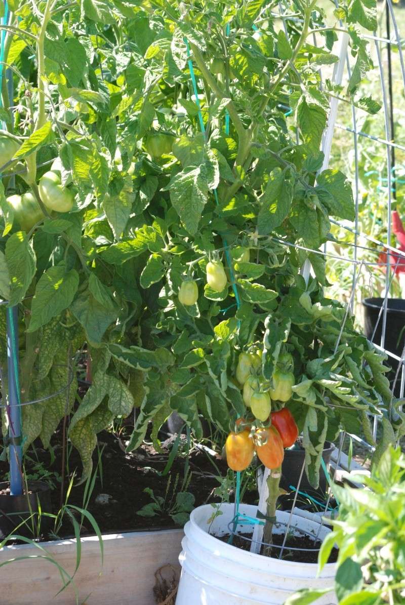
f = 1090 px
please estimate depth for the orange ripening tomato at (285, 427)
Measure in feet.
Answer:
6.4
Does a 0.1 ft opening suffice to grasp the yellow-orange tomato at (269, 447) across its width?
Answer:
No.
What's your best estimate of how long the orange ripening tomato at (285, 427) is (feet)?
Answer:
0.2
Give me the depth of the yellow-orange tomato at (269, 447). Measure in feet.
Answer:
6.3
